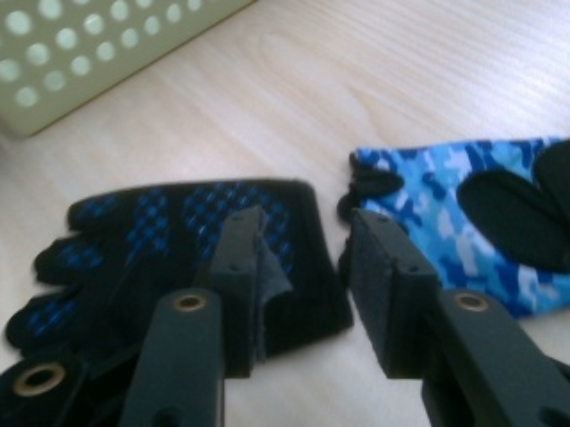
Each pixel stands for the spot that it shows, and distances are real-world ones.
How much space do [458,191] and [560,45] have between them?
151mm

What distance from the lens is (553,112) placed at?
211 millimetres

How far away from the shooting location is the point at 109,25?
18.9 cm

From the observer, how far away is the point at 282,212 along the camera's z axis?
16.2 centimetres

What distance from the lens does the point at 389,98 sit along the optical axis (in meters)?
0.21

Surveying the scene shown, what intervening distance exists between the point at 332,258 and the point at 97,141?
13.5cm

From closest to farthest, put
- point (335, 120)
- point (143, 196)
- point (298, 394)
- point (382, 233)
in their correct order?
1. point (382, 233)
2. point (298, 394)
3. point (143, 196)
4. point (335, 120)

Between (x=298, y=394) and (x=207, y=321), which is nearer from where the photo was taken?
(x=207, y=321)

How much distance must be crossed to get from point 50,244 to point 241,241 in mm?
119

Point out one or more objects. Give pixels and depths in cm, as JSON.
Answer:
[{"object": "blue camouflage glove", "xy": [499, 212], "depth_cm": 16.4}, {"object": "pale yellow perforated basket", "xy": [70, 54], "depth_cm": 18.3}]

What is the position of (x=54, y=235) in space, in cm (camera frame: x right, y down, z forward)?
(-10.3, 1.0, 16.8)

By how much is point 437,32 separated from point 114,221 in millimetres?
220

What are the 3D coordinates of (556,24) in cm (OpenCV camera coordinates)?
(17.1, -12.0, 25.0)

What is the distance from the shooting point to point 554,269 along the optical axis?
143 mm

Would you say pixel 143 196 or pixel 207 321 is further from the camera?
pixel 143 196

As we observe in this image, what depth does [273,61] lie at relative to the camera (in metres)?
0.23

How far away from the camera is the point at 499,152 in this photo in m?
0.18

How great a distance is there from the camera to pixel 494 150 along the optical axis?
0.579ft
